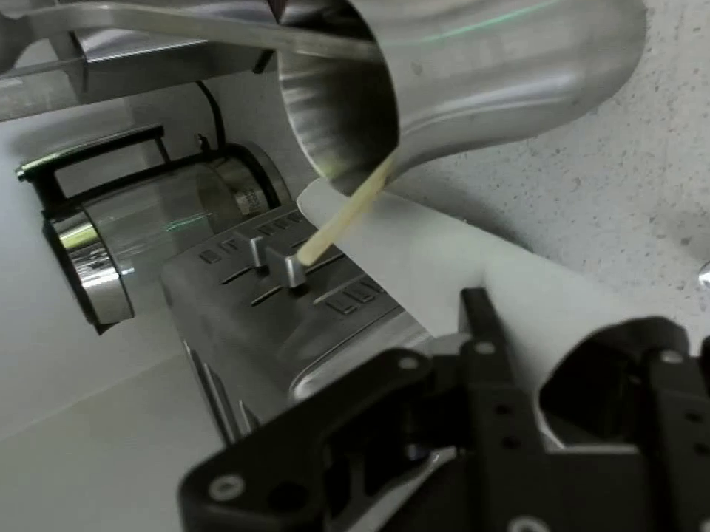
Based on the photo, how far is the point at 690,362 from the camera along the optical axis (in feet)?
0.389

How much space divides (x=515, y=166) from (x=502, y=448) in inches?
11.71

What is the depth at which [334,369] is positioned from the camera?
0.946ft

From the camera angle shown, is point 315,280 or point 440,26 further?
point 315,280

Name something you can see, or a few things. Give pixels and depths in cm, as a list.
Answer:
- toaster (260,295): 36.3 cm
- silver cup (504,67): 21.9 cm
- white paper (534,295): 14.5 cm

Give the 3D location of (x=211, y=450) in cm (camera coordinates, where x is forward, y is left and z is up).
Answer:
(66.9, 17.2, -22.4)

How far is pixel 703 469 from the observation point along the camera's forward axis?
7.7 cm

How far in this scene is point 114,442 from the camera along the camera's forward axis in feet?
2.370

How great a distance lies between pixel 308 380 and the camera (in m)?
0.283

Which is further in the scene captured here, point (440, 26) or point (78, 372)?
point (78, 372)

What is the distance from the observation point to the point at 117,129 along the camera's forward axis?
0.753 meters

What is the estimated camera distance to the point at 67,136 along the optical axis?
0.726 metres

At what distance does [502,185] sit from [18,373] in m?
0.714

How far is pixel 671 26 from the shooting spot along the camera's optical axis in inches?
9.60

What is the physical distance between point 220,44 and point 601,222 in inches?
13.02

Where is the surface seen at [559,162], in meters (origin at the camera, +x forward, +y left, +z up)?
(0.325, -0.125, 0.063)

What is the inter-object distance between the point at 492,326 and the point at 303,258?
0.216ft

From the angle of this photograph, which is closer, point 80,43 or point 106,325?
point 80,43
